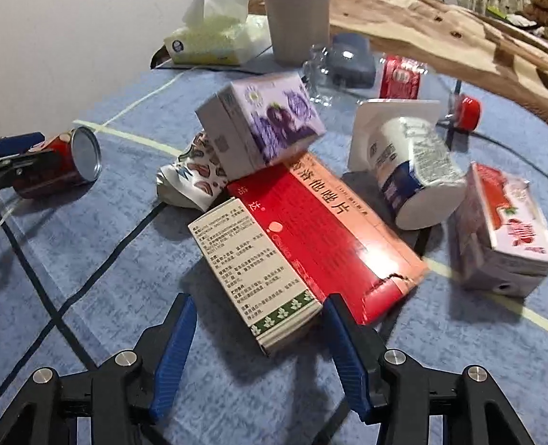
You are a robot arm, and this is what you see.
**Question:** Is pixel (272, 325) at less than 21 cm from the camera?
**Answer:** Yes.

**Question:** Is pixel (62, 14) at less than 31 cm from the camera?
**Answer:** No.

**Question:** Is pixel (388, 71) at less than 10 cm from the camera?
**Answer:** No.

**Question:** Is pixel (73, 154) at less than 8 cm from the camera?
**Answer:** No.

**Question:** Is pixel (67, 272) at less than 7 cm from the camera?
**Answer:** No.

**Question:** Is pixel (269, 174) at less than 30 cm from the camera?
**Answer:** Yes.

**Question:** Work out how far pixel (388, 71) is from pixel (269, 174). A rough figure will do.
**Answer:** About 13 cm.

**Question:** How much distance lies between pixel (272, 325) and pixel (62, 14), point to point? A rough figure will do.
**Answer:** About 133 cm.

